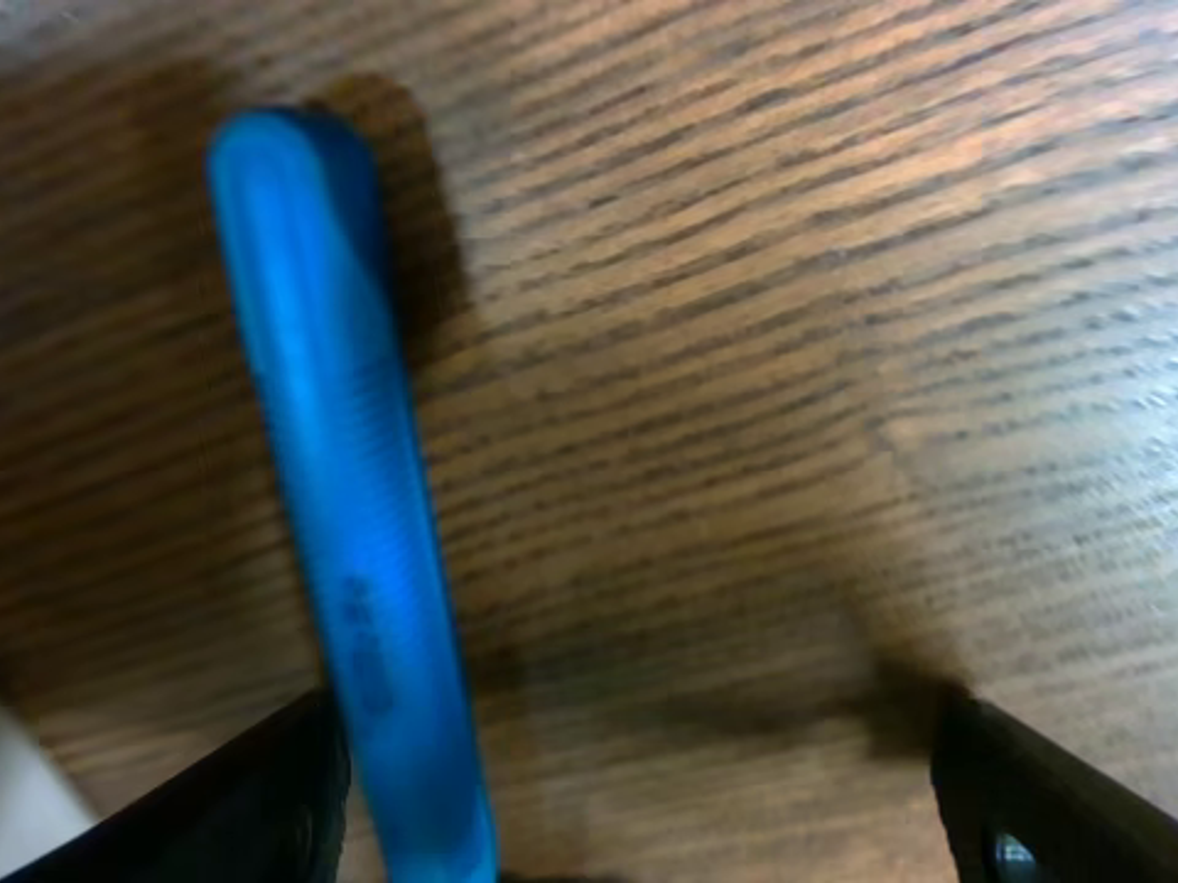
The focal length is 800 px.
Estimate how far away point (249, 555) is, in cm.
8.8
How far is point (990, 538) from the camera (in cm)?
8.5
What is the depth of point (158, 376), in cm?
7.8
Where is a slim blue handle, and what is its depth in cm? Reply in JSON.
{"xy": [293, 182], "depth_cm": 5.9}
